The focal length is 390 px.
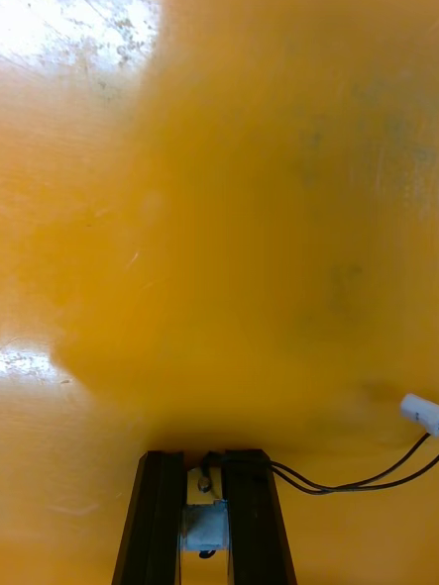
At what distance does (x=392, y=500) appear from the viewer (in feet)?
0.353

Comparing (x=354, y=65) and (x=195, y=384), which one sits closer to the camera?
(x=354, y=65)

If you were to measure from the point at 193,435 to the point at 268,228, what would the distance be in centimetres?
5.4

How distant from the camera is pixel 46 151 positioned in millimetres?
67

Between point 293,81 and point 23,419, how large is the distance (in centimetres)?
9.2

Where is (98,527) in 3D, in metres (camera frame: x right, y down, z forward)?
(-0.034, 0.066, 0.109)

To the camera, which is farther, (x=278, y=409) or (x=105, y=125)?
(x=278, y=409)

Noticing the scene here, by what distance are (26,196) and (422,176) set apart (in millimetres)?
73

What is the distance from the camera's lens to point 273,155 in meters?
0.068

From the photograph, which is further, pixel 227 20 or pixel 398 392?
pixel 398 392

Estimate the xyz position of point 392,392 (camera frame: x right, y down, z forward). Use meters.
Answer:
(0.040, 0.023, 0.091)

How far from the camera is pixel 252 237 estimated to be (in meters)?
0.074

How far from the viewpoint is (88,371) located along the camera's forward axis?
86 mm

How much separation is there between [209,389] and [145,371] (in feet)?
0.050

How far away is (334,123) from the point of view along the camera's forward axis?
6.6 centimetres

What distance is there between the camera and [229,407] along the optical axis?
0.092 metres

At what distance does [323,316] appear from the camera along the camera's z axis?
8.2cm
